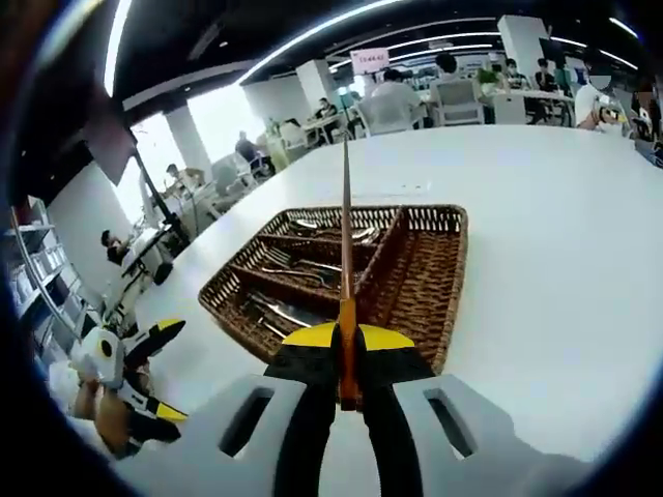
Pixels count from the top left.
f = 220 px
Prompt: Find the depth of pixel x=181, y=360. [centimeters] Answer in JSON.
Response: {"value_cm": 24.2}

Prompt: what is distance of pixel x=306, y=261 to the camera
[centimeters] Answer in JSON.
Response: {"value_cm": 34.1}

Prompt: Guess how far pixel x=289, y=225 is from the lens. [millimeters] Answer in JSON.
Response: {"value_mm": 440}

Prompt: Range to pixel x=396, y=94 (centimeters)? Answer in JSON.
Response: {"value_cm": 164.0}

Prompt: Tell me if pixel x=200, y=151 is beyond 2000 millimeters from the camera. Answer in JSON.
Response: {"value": true}

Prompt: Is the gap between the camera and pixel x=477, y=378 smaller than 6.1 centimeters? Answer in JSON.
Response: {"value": false}

